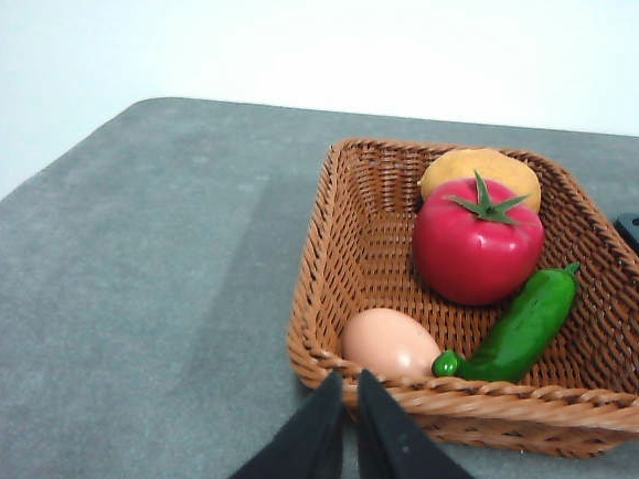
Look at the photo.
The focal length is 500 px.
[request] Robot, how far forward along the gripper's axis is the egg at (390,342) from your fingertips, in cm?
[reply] In the pointing direction, the distance still to close between the jaws and the egg at (390,342) is 11.0 centimetres.
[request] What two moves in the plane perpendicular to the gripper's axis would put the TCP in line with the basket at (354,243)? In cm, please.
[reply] To line the gripper up with the basket at (354,243) in its own frame, it should move 0.2 centimetres right and 4.0 centimetres down.
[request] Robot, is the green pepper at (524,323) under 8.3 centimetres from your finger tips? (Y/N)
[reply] N
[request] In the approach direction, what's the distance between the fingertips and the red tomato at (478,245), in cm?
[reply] The fingertips would draw even with the red tomato at (478,245) after a forward move of 16.6 centimetres.
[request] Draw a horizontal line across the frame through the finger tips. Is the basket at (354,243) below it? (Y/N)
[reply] N.
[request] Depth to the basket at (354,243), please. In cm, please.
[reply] The range from the camera to the basket at (354,243) is 36.0 centimetres.
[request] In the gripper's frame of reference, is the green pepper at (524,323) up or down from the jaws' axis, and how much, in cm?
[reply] In the end effector's frame, the vertical correction needed to align with the green pepper at (524,323) is 5.5 centimetres down.
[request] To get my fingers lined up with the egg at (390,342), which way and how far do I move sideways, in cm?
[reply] Lining my fingers up with the egg at (390,342) takes a sideways move of 1.8 centimetres right.
